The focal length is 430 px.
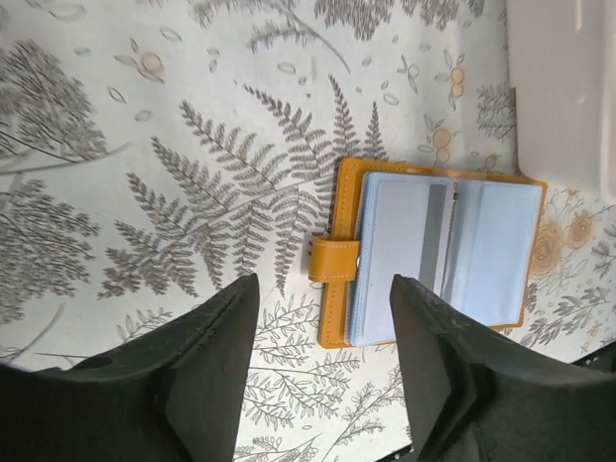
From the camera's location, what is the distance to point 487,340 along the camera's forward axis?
85mm

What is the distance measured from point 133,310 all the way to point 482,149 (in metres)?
0.213

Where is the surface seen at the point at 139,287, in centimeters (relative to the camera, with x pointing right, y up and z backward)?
(-7.4, -2.5, -19.1)

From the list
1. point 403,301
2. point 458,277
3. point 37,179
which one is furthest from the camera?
point 458,277

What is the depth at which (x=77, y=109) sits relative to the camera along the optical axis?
17.0 centimetres

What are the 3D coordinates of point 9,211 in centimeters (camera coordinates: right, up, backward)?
(-11.3, 0.7, -16.7)

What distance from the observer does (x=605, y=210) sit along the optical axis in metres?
0.320

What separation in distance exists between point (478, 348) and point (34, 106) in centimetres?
17.3

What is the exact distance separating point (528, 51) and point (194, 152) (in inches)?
7.50

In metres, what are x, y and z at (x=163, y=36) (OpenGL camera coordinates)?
(-0.059, 0.079, -0.177)

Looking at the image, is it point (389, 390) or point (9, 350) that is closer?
point (9, 350)

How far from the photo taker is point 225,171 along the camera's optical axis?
0.646ft

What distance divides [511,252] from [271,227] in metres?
0.159

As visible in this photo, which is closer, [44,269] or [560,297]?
[44,269]

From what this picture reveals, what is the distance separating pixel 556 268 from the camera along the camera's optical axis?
0.307 meters

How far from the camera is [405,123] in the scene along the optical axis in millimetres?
231

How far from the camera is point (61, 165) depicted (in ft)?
0.561

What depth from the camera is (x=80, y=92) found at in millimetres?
169

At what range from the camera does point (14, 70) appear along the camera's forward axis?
16.0 cm

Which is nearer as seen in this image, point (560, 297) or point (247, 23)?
point (247, 23)

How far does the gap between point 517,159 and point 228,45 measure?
192 millimetres

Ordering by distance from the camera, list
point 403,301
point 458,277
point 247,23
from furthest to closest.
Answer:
point 458,277, point 247,23, point 403,301
